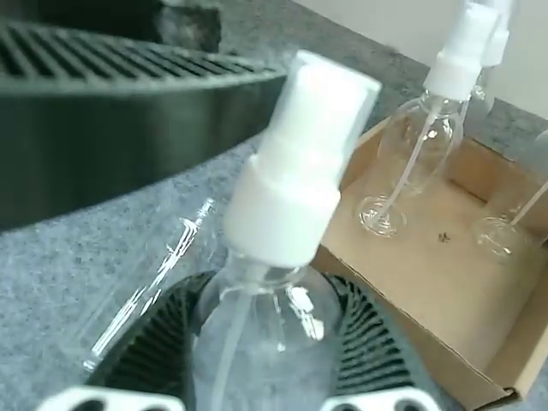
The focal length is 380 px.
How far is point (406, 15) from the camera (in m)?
0.409
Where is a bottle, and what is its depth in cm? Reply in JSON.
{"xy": [423, 132], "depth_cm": 20.8}
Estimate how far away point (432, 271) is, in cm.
25.4
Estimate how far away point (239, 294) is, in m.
0.093
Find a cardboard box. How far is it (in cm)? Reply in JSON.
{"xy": [473, 312], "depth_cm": 23.8}
